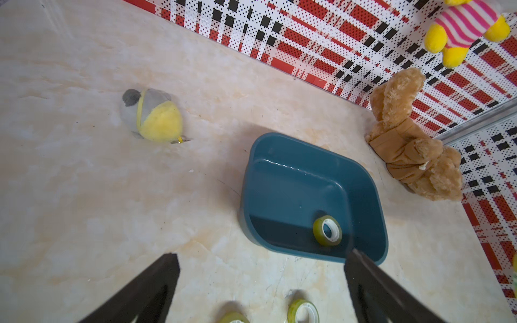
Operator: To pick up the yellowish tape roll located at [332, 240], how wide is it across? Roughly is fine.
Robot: 5 cm, roughly.
